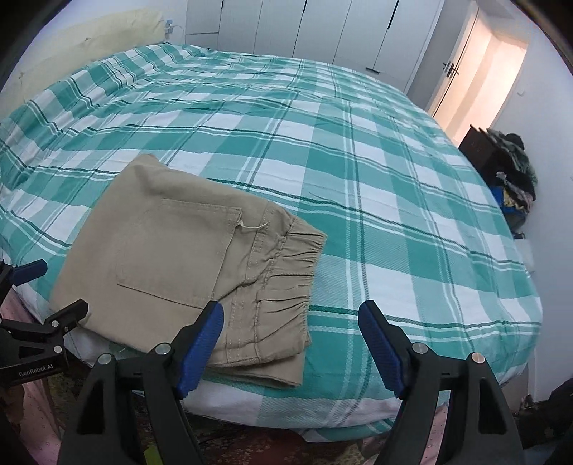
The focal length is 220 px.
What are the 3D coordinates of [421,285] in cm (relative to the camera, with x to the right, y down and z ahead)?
(19.4, 6.1, 28.2)

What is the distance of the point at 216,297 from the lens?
0.198 metres

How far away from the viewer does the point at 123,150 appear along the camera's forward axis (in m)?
0.353

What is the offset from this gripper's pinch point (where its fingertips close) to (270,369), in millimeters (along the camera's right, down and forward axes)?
(-19, 75, 44)

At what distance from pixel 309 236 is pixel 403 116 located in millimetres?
833

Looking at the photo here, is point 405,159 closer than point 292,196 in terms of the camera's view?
No

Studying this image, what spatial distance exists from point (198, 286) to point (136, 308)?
0.232 feet

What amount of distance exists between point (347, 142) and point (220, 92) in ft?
1.468

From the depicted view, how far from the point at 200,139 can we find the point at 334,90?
2.088ft

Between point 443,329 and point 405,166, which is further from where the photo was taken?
point 405,166

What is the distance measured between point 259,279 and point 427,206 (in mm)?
384

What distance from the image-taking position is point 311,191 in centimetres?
35.3

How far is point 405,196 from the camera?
39.9 cm

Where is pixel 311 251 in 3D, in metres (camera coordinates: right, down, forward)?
(0.024, 0.008, 0.244)

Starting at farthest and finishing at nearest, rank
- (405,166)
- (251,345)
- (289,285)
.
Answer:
(405,166)
(289,285)
(251,345)

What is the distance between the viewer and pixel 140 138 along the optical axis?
38.3cm

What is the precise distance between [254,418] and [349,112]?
0.765 metres

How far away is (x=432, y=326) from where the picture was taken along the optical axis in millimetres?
241

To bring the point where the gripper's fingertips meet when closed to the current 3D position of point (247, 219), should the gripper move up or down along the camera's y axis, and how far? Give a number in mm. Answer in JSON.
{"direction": "up", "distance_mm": 65}

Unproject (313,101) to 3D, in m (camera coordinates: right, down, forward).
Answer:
(0.074, -0.455, 0.595)

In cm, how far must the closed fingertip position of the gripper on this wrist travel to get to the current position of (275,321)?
7.2

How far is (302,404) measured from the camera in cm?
18.0

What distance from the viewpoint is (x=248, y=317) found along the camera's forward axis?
0.191 meters

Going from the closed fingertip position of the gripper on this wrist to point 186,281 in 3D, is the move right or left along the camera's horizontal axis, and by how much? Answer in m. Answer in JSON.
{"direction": "left", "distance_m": 0.104}

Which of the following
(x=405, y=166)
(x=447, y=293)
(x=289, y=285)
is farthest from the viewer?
(x=405, y=166)

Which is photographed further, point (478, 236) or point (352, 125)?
point (352, 125)

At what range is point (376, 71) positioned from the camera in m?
1.499
